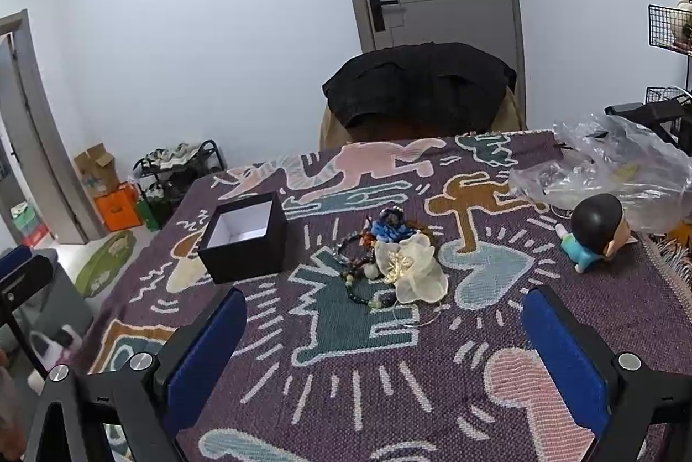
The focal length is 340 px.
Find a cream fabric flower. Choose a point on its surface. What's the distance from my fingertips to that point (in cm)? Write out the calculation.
Where the fingertips would meet: pixel (387, 287), depth: about 12.9 cm
Cream fabric flower: pixel (408, 265), depth: about 37.1 cm
Forward = object depth - fingertip depth = 37.1 - 12.9 = 24.2 cm
Right of the fingertips: about 2.5 cm
Down from the fingertips: about 4.4 cm
Distance = sqrt(forward^2 + right^2 + down^2) = sqrt(24.2^2 + 2.5^2 + 4.4^2) = 24.7 cm
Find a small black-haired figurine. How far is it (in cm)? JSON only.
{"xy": [601, 231], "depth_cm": 28.6}
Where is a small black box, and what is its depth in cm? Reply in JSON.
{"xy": [248, 223], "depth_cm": 50.6}
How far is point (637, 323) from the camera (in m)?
0.25
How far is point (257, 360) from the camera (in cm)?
30.5
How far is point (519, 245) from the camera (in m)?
0.39
